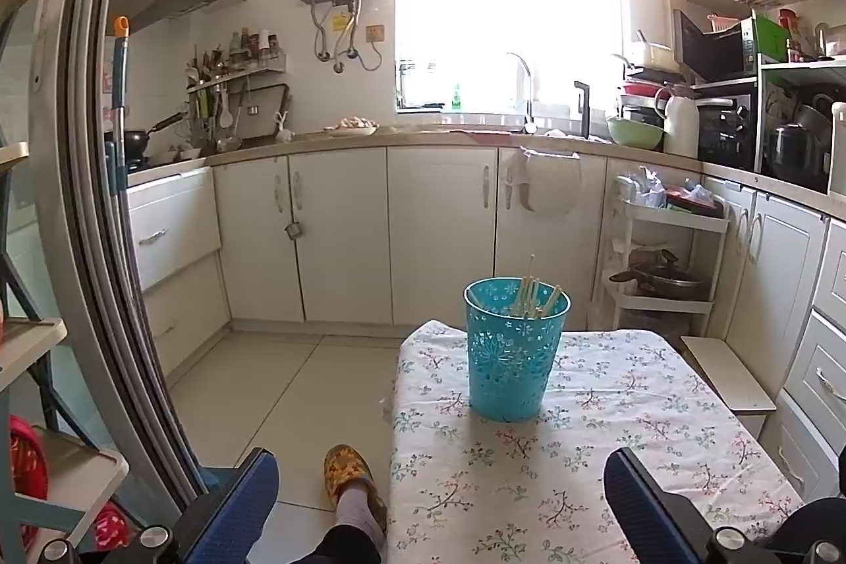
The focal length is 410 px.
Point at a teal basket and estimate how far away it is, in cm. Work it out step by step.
Pixel: (508, 351)
Edges: (467, 338), (553, 363)
Apparent size = √((553 − 467)² + (363 − 338)²) = 90 px
Real size ≈ 11.1 cm
Depth = focal length × real size / apparent size = 410 × 11.1 / 90 = 50.6 cm
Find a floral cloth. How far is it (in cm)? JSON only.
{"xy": [505, 541], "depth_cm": 35.2}
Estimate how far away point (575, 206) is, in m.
1.19
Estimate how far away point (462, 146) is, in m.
1.23
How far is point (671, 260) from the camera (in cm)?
114.7
